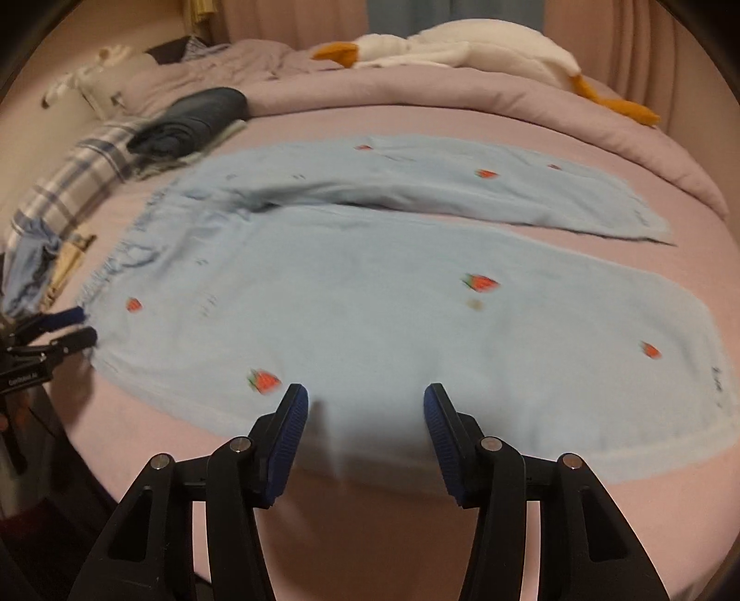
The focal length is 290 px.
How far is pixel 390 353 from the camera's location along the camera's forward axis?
0.479 feet

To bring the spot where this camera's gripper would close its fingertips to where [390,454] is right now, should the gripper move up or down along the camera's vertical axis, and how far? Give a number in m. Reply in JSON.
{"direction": "down", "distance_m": 0.028}

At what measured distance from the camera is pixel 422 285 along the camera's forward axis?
0.168 metres

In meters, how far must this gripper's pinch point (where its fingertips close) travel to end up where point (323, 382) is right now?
0.027

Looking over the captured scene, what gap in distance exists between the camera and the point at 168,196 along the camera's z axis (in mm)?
288

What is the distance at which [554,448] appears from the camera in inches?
4.36

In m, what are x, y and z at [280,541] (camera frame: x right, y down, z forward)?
(-0.043, 0.108, 0.099)

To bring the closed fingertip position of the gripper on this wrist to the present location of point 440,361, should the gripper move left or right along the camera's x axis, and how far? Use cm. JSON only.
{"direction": "right", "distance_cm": 3.5}

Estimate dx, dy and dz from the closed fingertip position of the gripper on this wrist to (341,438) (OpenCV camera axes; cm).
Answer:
(-1.5, 2.2, -0.4)

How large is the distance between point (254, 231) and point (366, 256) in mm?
99

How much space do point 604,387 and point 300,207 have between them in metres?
0.256

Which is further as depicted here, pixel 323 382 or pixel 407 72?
pixel 407 72

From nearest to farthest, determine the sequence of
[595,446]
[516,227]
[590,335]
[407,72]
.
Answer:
[595,446], [590,335], [516,227], [407,72]

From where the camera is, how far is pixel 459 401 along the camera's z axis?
13.0 cm

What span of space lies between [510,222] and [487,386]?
139 mm

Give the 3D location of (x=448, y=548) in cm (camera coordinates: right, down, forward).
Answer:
(3.5, 10.6, 9.4)

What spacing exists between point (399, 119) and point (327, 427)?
43.2 centimetres

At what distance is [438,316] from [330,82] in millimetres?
510

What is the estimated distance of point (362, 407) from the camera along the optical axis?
132 mm

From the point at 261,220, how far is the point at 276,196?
0.029 metres

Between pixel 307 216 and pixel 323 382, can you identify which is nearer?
pixel 323 382

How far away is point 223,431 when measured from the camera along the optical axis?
128 mm

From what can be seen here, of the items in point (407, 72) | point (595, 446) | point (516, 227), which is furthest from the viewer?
point (407, 72)

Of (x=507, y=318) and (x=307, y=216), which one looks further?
(x=307, y=216)

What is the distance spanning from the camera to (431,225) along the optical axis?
0.650ft

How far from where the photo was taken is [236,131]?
43.7 cm

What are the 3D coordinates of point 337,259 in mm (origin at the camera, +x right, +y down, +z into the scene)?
(-21, -36, 184)
